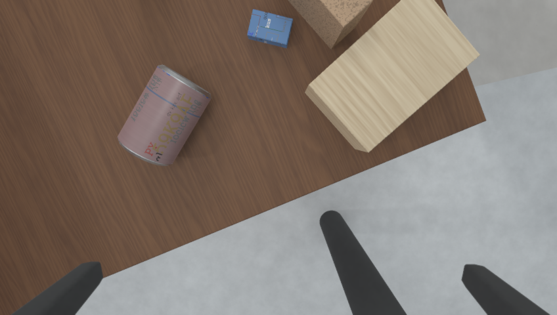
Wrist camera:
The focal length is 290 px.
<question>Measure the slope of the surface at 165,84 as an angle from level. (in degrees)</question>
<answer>8 degrees</answer>
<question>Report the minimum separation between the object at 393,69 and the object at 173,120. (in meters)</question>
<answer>0.123 m</answer>
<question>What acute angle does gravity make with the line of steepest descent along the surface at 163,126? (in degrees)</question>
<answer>65 degrees</answer>
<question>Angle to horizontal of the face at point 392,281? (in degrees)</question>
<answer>0 degrees</answer>
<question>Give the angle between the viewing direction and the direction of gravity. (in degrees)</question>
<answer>5 degrees</answer>
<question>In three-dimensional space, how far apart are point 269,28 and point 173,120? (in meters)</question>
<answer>0.173 m</answer>
